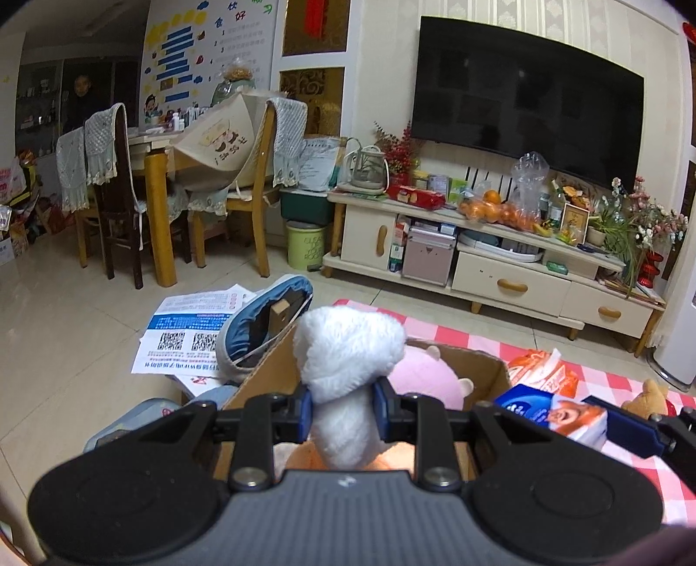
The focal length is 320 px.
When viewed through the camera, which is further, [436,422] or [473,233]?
[473,233]

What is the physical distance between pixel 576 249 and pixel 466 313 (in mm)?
570

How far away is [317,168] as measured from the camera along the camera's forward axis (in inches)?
59.95

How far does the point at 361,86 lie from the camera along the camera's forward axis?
1351 mm

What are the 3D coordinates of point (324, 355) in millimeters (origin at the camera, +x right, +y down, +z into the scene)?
(-8, 19, 115)

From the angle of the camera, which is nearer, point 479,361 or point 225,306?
point 479,361

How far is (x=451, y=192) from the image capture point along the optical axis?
1.325 metres

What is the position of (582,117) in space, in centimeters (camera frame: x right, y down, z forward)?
(105.3, -83.3, 97.9)

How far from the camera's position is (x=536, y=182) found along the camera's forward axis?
3.518ft

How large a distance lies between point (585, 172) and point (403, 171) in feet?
2.882

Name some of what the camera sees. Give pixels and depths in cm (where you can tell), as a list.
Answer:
- white plush toy (348, 366)
- pink plush (424, 381): 23.2 cm
- open cardboard box (274, 370): 27.5 cm
- TV cabinet (500, 269): 121.2 cm
- orange plush (300, 457)
- blue slipper (266, 321): 51.8 cm

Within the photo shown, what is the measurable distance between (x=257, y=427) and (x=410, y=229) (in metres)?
1.289

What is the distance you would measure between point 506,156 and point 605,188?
0.529 meters

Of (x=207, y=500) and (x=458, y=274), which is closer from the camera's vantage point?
(x=207, y=500)

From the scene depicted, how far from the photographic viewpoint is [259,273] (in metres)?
1.563

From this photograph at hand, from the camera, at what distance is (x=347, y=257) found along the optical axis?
1.484 m

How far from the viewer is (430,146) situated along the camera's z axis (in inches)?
54.10

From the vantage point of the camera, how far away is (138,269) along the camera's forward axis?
1311mm
